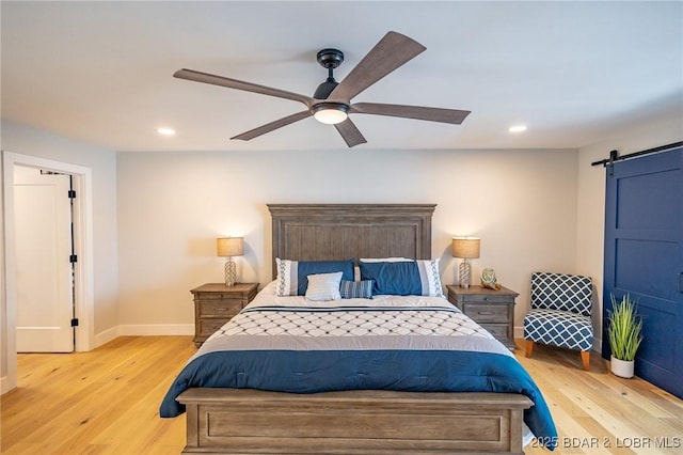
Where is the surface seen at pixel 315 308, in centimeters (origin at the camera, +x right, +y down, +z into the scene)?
(-23, 72, 285)

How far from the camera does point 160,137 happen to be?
11.1 ft

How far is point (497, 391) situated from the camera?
1.87m

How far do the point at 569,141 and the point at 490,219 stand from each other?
119 cm

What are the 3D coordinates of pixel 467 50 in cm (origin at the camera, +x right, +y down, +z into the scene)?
(66, -93, 167)

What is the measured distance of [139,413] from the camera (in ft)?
8.02

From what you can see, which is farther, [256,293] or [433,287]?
[256,293]

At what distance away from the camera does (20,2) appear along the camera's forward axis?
132 centimetres

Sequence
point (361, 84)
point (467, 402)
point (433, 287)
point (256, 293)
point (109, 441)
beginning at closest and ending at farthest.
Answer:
point (361, 84) → point (467, 402) → point (109, 441) → point (433, 287) → point (256, 293)

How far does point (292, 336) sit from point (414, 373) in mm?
810

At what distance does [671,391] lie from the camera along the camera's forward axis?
2697mm

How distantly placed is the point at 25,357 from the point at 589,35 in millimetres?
5528

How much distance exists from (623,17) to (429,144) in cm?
235

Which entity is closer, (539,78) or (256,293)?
(539,78)

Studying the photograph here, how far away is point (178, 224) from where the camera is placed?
408cm

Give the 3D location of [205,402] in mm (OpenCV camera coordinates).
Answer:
(-786, 1008, 1841)

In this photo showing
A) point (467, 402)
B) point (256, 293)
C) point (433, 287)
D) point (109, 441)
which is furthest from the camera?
point (256, 293)

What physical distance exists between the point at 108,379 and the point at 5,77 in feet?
8.39

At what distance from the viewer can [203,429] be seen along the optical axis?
189cm

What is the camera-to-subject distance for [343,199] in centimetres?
403

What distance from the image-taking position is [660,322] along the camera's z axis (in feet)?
9.34

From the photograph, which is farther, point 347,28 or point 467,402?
point 467,402

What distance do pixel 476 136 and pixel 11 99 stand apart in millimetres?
3984
